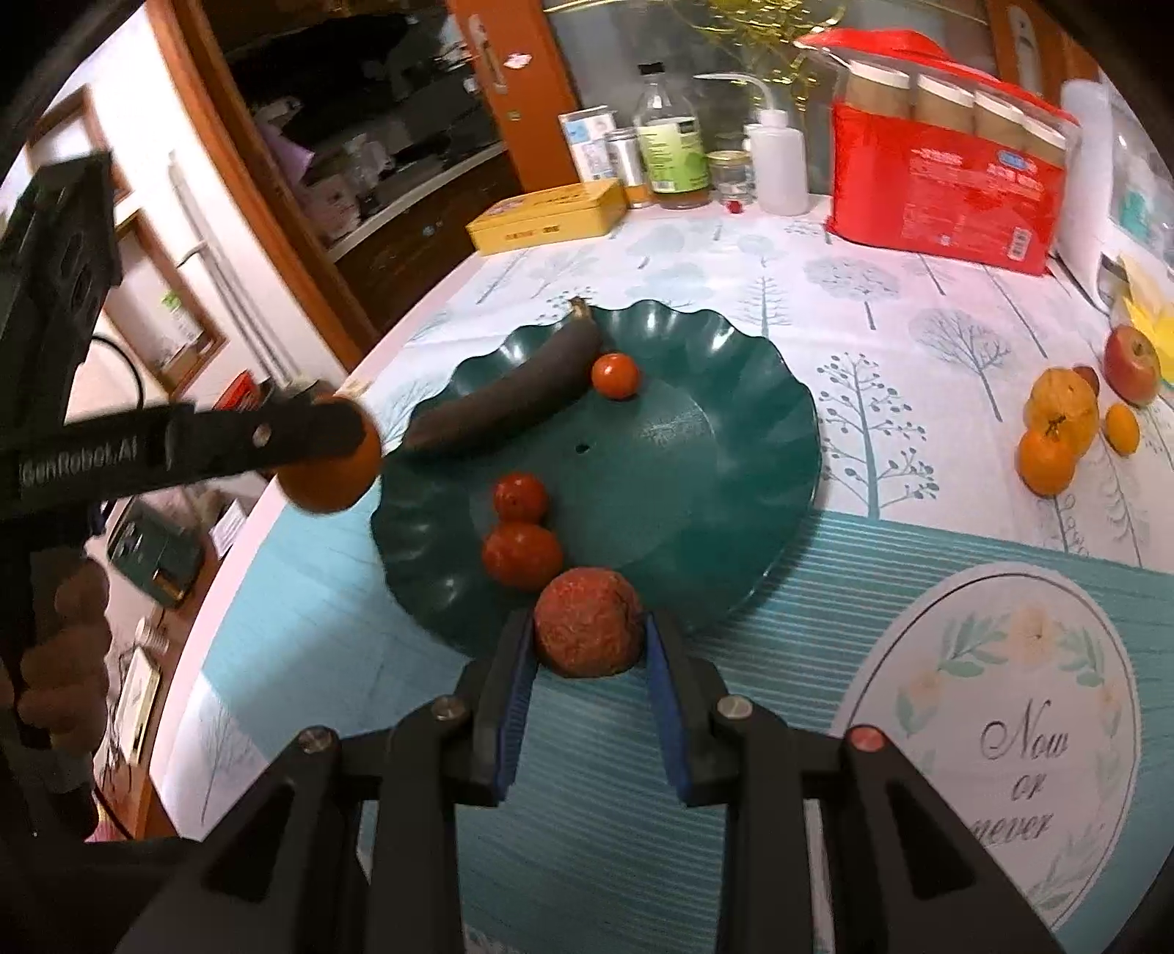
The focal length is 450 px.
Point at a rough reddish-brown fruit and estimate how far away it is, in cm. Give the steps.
Location: (588, 624)
Endpoints: (533, 623), (643, 623)
Span in the image = 643 - 533 = 110 px
Physical span ≈ 2.6 cm
Depth = focal length * physical span / span in the image = 450 * 2.6 / 110 = 10.6 cm
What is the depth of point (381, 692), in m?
0.196
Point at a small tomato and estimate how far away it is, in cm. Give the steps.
Location: (615, 375)
Endpoints: (591, 370), (639, 382)
Span in the image = sqrt((639 - 591)^2 + (382 - 370)^2) = 49 px
Physical span ≈ 2.8 cm
Depth = focal length * physical span / span in the image = 450 * 2.8 / 49 = 25.7 cm
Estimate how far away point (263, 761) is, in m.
0.184
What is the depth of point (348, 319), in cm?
99.9
